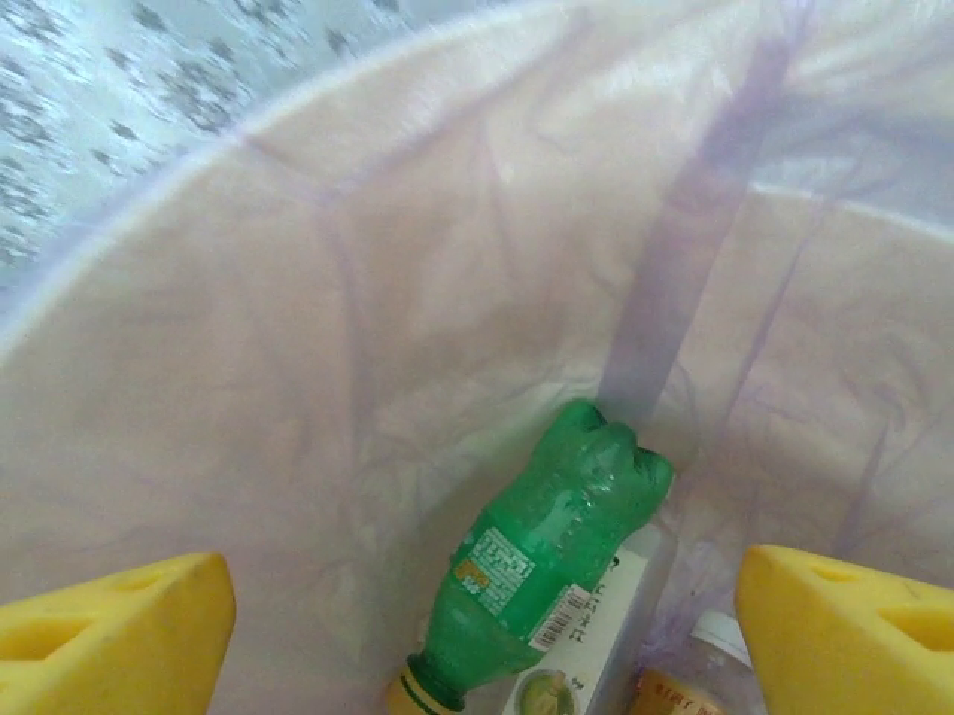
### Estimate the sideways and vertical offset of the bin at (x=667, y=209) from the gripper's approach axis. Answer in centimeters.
To center the bin at (x=667, y=209) on the tool axis, the gripper moves 4.9 cm to the right and 4.2 cm up.

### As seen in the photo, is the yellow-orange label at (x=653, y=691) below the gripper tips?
Yes.

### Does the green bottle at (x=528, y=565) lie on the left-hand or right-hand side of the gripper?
Easy: right.

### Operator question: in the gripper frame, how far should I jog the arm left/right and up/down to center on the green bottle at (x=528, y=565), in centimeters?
The in-plane displacement from the gripper axis to the green bottle at (x=528, y=565) amounts to 2.0 cm to the right and 10.8 cm down.

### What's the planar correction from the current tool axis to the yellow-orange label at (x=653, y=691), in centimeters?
It's 8.5 cm to the right and 19.6 cm down in the gripper's frame.

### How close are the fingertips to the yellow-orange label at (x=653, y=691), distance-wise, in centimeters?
24.3 cm from the fingertips.

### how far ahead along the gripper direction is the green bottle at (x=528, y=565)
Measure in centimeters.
The green bottle at (x=528, y=565) is 11.2 cm ahead.

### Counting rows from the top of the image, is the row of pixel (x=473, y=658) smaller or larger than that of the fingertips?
The row number is larger for pixel (x=473, y=658).

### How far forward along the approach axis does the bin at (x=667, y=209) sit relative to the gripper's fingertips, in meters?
Approximately 0.086 m.

